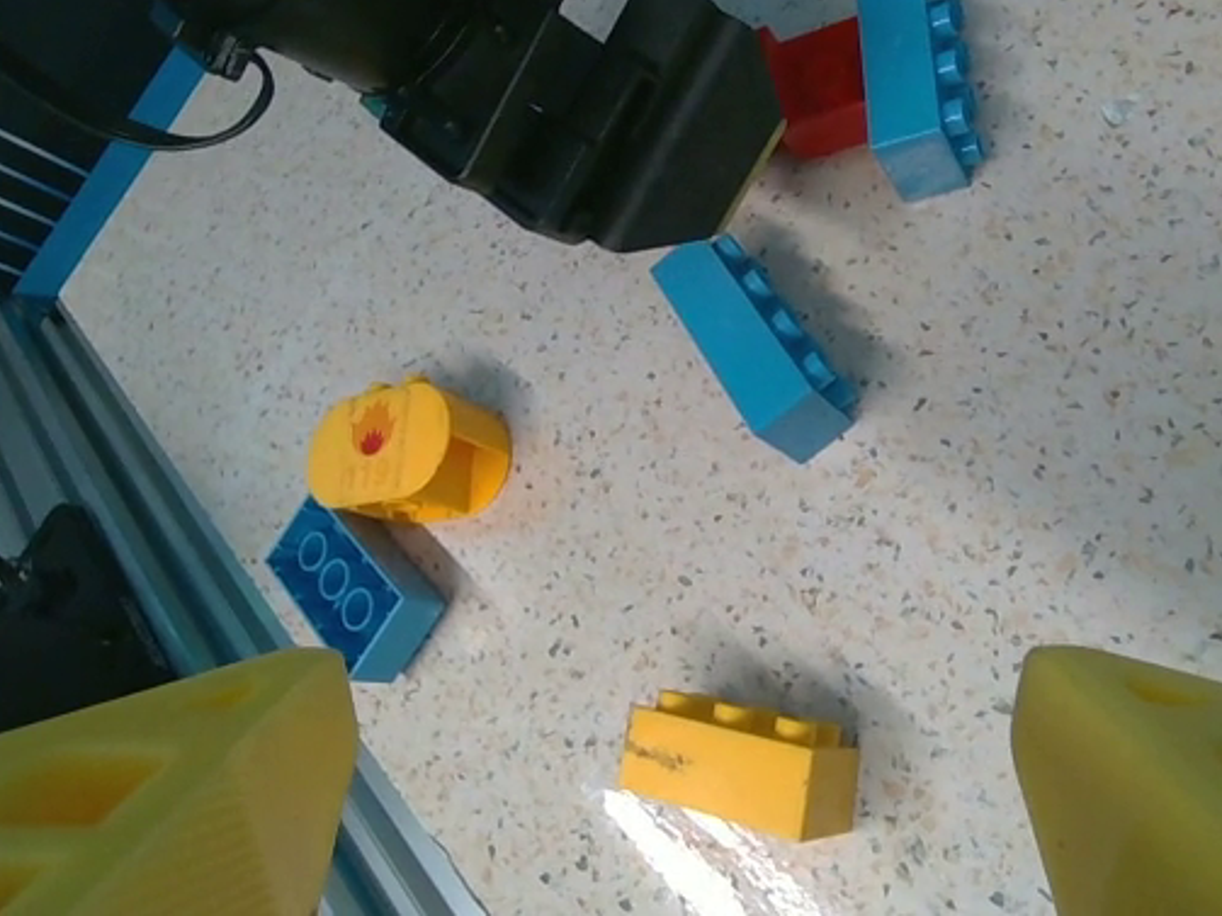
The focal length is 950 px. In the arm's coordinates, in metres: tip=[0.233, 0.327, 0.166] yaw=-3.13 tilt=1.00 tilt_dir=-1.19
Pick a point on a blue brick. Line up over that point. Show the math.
Blue brick: pixel (360, 589)
Going straight down, the gripper lands at: (1012, 747)
Offset right in the image ≈ -0.189 m
Offset up in the image ≈ 0.050 m
Image right, in the arm's axes = (cos(yaw), sin(yaw)) = (cos(-3.13), sin(-3.13)) = (-1.000, -0.012)
Image up, in the arm's axes = (-sin(yaw), cos(yaw)) = (0.012, -1.000)
Move = offset right × image right + offset up × image up = -0.189 × (-1.000, -0.012) + 0.050 × (0.012, -1.000) = (0.190, -0.048) m
Goal = tip + move = (0.233, 0.327) + (0.190, -0.048) = (0.423, 0.279) m
Distance to move = √(0.190² + (-0.048)²) = 0.196 m
Lined up before the move (within 0.02 m)? 0.196 ≥ 0.02, so no
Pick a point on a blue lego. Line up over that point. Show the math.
Blue lego: pixel (759, 351)
Going straight down, the gripper lands at: (1012, 747)
Offset right in the image ≈ -0.043 m
Offset up in the image ≈ 0.096 m
Image right, in the arm's axes = (cos(yaw), sin(yaw)) = (cos(-3.13), sin(-3.13)) = (-1.000, -0.012)
Image up, in the arm's axes = (-sin(yaw), cos(yaw)) = (0.012, -1.000)
Move = offset right × image right + offset up × image up = -0.043 × (-1.000, -0.012) + 0.096 × (0.012, -1.000) = (0.044, -0.095) m
Goal = tip + move = (0.233, 0.327) + (0.044, -0.095) = (0.277, 0.232) m
Distance to move = √(0.044² + (-0.095)²) = 0.105 m
Lined up before the move (within 0.02 m)? 0.105 ≥ 0.02, so no
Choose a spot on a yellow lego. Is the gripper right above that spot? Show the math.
Yellow lego: pixel (742, 766)
Going straight down, the gripper lands at: (1012, 747)
Offset right in the image ≈ -0.054 m
Offset up in the image ≈ -0.003 m
Image right, in the arm's axes = (cos(yaw), sin(yaw)) = (cos(-3.13), sin(-3.13)) = (-1.000, -0.012)
Image up, in the arm's axes = (-sin(yaw), cos(yaw)) = (0.012, -1.000)
Move = offset right × image right + offset up × image up = -0.054 × (-1.000, -0.012) + (-0.003) × (0.012, -1.000) = (0.054, 0.004) m
Goal = tip + move = (0.233, 0.327) + (0.054, 0.004) = (0.287, 0.331) m
Distance to move = √(0.054² + 0.004²) = 0.054 m
Lined up (within 0.02 m)? 0.054 ≥ 0.02, so no
